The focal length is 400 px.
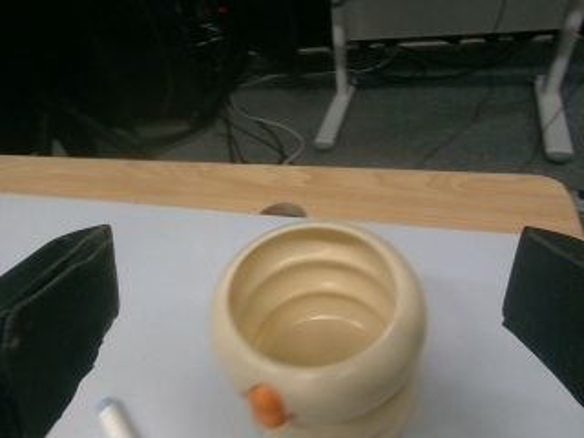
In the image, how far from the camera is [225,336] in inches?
6.77

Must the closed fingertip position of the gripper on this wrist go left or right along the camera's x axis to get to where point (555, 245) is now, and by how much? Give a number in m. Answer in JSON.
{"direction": "right", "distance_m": 0.048}

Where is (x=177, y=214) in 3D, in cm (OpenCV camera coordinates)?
(-11.3, -0.5, 38.8)

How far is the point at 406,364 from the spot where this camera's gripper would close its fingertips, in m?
0.088

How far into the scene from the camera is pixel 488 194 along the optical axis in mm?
373

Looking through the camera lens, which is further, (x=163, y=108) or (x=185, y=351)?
(x=163, y=108)

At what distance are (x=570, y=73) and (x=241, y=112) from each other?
4.391 ft

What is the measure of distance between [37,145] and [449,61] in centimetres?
174.9

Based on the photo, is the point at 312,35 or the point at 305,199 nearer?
the point at 305,199

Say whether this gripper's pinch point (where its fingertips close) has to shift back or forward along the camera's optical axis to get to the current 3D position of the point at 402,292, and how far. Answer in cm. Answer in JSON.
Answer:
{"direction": "forward", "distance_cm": 6.3}

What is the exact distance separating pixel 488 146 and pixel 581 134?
306 mm

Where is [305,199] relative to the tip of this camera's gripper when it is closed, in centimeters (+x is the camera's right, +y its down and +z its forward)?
(1.1, -2.6, 29.2)

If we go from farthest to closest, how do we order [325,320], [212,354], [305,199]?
[305,199]
[212,354]
[325,320]

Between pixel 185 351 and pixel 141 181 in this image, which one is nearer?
pixel 185 351

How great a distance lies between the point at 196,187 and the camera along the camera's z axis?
0.447 metres

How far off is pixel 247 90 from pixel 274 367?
189.9 cm

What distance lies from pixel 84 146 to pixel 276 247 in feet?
5.269

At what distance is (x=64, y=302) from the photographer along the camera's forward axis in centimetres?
6.5

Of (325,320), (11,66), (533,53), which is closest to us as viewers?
(325,320)

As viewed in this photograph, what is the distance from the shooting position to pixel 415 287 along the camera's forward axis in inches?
7.12

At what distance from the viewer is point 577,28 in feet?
4.300

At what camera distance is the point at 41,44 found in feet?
4.411

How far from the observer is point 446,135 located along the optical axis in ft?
4.702

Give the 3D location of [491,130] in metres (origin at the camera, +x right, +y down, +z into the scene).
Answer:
(0.695, -0.309, 1.420)

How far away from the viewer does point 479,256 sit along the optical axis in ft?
0.991

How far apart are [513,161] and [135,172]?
1.218 metres

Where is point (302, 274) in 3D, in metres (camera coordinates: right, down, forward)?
(0.005, 0.031, 0.218)
